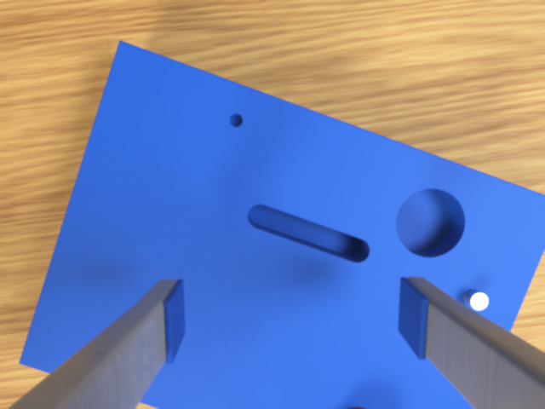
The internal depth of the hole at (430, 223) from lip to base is 0.013 m.
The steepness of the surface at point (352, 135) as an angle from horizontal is 0 degrees.
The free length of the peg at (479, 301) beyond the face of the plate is 0.006 m.
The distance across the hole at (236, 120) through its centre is 0.006 m.
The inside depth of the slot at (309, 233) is 0.015 m.
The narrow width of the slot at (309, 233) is 0.011 m.
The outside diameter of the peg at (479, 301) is 0.008 m.
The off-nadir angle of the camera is 5 degrees.
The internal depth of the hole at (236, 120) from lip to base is 0.005 m.
